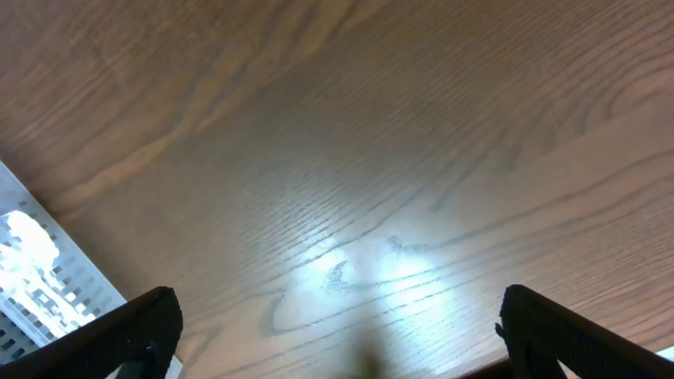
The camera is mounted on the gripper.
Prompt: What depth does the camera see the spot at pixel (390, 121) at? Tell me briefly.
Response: About 30 centimetres from the camera.

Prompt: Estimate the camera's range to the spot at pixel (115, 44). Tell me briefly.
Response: About 29 centimetres.

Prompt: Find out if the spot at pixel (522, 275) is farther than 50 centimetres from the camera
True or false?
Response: false

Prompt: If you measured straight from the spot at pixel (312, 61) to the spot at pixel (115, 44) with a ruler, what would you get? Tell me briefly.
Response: They're about 17 centimetres apart.

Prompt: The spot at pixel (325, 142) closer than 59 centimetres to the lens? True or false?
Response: true

